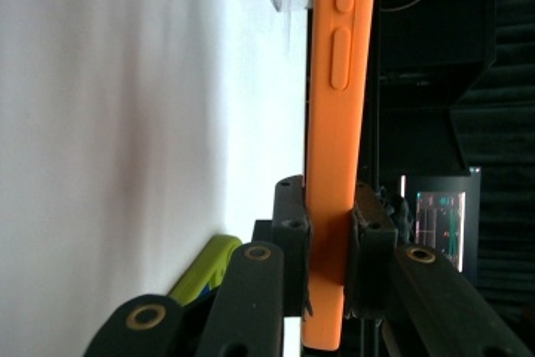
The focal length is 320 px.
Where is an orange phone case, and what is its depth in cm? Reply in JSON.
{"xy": [342, 17], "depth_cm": 6.9}
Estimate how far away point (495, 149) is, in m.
1.783
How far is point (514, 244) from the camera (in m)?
1.783
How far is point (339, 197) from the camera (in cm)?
8.1
